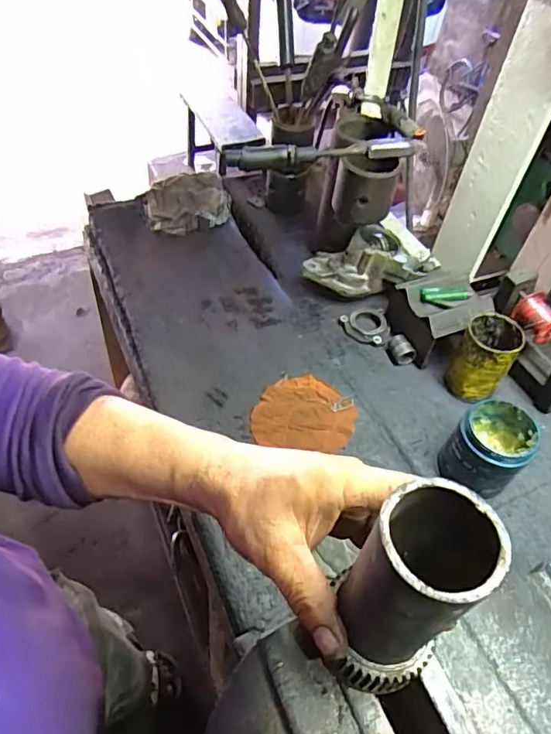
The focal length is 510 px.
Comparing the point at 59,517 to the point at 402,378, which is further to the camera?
the point at 59,517

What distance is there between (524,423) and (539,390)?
0.410ft

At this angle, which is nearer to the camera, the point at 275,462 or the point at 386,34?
the point at 275,462

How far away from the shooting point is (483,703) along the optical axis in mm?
273

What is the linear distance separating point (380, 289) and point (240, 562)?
521 millimetres

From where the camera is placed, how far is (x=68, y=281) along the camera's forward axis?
2164 millimetres

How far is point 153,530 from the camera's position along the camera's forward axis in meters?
1.38

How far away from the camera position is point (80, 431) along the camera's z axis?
1.105 ft

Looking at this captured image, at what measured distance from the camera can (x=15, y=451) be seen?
0.34 meters

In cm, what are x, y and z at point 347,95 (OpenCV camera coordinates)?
(12.8, -48.1, 93.1)

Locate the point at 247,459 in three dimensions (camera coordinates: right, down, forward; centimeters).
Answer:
(-1.8, 5.8, 31.0)

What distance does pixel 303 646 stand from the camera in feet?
0.94

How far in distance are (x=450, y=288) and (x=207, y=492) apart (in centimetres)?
60.9

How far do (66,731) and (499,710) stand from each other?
26.3cm

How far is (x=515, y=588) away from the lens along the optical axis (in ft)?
1.13

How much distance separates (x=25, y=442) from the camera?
0.34 m

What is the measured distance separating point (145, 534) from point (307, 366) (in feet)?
2.78

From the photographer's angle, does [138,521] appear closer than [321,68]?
No

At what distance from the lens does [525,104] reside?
0.86 meters

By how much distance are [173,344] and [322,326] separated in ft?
0.81

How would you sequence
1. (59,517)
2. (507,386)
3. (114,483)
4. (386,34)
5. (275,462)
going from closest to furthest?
(275,462)
(114,483)
(507,386)
(386,34)
(59,517)

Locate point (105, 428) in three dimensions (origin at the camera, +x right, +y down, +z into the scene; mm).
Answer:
(-114, 42, 336)

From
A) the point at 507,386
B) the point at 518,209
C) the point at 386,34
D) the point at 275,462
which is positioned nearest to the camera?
the point at 275,462
